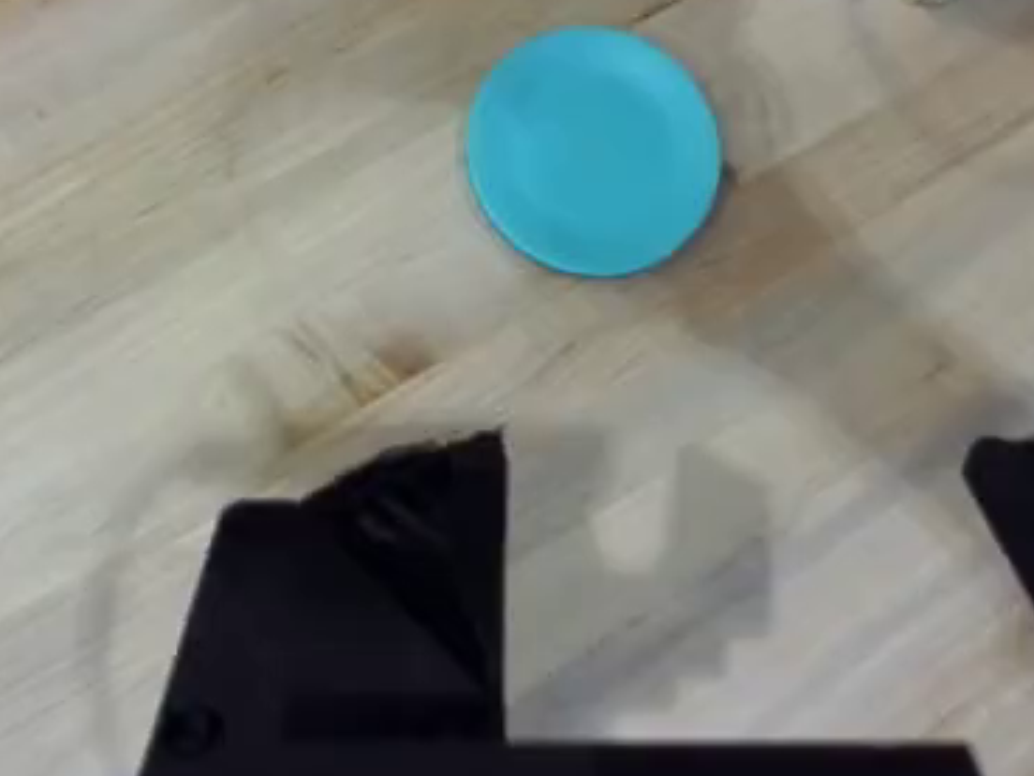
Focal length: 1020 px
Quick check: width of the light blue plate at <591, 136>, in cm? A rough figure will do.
11 centimetres.

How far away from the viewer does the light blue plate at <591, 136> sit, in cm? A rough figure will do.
46 centimetres.

